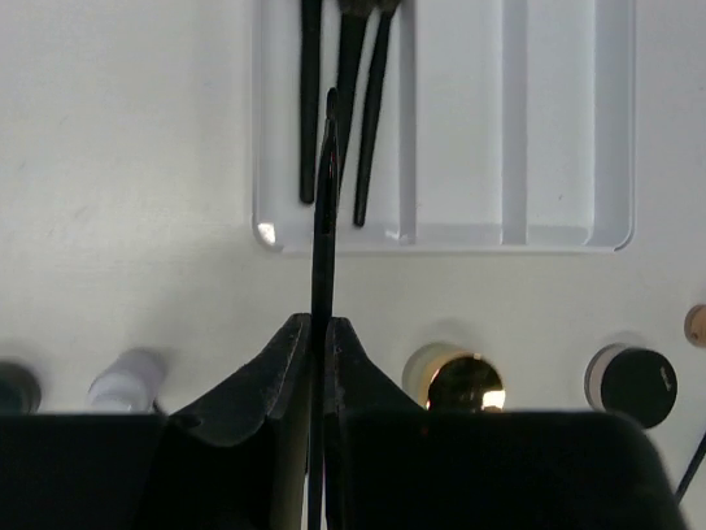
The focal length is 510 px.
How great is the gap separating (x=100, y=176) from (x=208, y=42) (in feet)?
0.358

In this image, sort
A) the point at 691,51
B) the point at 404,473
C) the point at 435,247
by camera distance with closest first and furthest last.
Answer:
the point at 404,473 < the point at 435,247 < the point at 691,51

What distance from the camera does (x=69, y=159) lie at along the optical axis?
303mm

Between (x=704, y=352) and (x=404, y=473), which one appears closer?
(x=404, y=473)

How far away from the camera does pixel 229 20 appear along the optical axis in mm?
325

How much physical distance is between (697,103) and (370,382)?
0.461 metres

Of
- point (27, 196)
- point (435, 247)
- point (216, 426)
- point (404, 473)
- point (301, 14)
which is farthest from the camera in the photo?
point (435, 247)

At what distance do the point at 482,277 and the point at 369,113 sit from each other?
0.470 feet

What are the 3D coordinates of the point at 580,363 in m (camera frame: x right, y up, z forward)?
(0.178, -0.077, 0.399)

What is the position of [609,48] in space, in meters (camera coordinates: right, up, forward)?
(0.201, 0.169, 0.400)

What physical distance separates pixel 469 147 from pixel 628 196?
0.474 feet

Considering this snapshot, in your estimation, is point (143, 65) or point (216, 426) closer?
point (216, 426)

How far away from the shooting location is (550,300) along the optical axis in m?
0.391

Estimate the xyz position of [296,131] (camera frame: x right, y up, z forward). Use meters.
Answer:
(-0.037, 0.088, 0.334)

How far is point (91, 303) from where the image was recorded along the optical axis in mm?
308

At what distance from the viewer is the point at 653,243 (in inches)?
16.34

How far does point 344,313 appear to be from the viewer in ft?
1.147

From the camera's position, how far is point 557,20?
38.4 centimetres

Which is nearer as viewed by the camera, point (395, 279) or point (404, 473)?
point (404, 473)

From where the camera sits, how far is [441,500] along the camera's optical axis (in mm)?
31

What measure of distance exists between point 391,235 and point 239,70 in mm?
148

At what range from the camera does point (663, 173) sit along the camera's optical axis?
41.6 cm

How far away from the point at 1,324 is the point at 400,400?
0.302 metres
